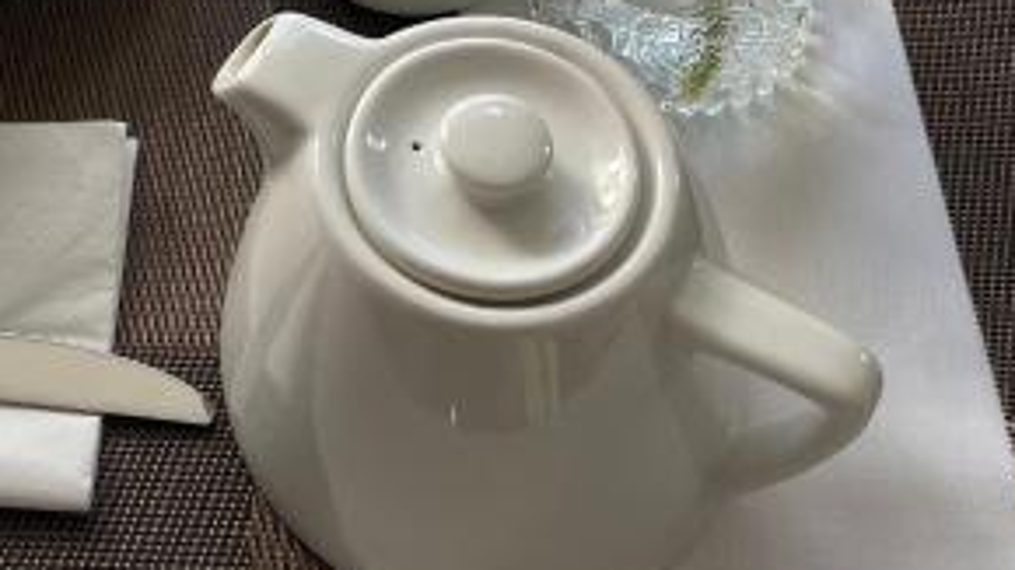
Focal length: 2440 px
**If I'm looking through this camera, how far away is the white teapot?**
51 cm

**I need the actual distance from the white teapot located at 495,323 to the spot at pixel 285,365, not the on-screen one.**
7 cm

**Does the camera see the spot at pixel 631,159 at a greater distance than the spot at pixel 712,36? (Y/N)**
N

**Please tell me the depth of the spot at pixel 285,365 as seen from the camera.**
56 cm

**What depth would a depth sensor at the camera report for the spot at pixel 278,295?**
56 cm

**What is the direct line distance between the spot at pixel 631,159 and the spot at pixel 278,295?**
9 cm

